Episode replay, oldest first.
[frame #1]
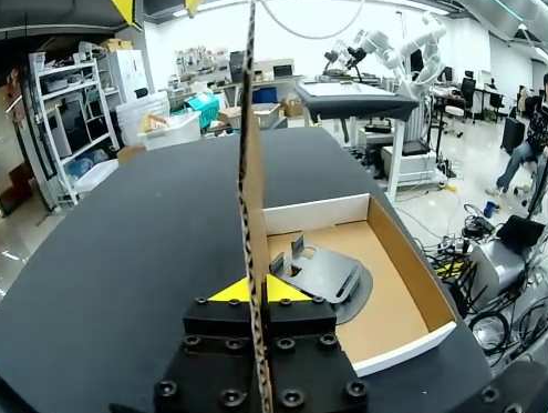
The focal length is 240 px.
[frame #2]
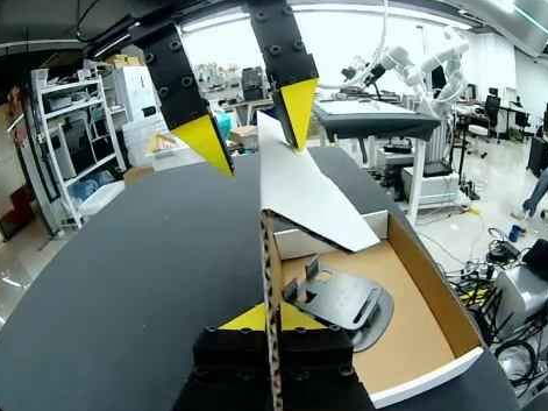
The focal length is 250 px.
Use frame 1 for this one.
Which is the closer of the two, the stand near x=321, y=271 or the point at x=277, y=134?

the stand near x=321, y=271

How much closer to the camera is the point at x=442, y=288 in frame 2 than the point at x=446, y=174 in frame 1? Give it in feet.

5.4 feet

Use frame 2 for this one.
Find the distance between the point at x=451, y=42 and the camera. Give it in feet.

approx. 3.0 feet

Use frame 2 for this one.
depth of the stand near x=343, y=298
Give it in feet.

approx. 0.6 feet

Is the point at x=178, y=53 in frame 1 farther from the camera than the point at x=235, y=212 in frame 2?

yes

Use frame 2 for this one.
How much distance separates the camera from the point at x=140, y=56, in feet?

approx. 12.2 feet

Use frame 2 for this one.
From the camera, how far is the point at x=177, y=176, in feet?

approx. 2.2 feet

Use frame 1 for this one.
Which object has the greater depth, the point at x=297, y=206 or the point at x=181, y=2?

the point at x=181, y=2

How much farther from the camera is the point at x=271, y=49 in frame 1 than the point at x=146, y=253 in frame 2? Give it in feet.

11.9 feet

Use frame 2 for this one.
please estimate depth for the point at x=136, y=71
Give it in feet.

approx. 11.1 feet

